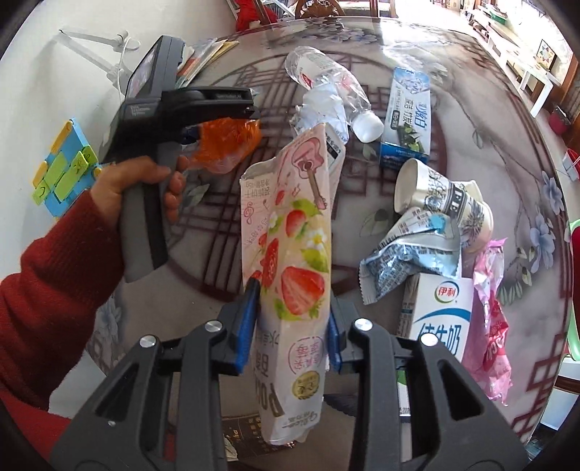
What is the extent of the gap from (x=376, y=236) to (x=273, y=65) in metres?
0.344

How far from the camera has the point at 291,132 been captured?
25.2 centimetres

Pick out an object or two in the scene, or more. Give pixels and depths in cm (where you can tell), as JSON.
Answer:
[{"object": "pink strawberry snack pouch", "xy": [290, 253], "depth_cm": 9.3}, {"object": "crushed clear water bottle", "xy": [326, 79]}, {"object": "red sleeve", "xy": [47, 290]}, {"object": "blue foil wrapper", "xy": [402, 261], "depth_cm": 14.6}, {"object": "worktop", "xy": [203, 253], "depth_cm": 22.9}, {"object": "milk carton", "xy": [438, 319], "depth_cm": 11.8}]

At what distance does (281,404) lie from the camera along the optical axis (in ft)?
0.257

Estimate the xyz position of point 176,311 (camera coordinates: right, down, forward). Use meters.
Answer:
(-0.125, 0.094, 0.215)

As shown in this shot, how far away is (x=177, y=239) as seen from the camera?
0.246m

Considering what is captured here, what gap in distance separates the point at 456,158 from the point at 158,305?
1.259 feet

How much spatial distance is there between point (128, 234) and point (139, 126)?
78mm

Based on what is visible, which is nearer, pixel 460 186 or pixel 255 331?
pixel 255 331

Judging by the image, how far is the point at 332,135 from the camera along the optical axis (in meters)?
0.109

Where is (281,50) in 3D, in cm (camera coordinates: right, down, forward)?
(-1.3, -35.0, 34.1)

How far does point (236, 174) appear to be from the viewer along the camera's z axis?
9.94 inches

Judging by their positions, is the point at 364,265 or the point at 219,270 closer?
the point at 364,265

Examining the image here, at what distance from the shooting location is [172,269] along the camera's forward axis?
0.768ft

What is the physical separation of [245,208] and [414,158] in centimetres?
13.7

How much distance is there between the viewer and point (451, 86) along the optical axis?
0.718ft

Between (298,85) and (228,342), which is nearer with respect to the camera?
(228,342)

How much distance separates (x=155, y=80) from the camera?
0.121 m
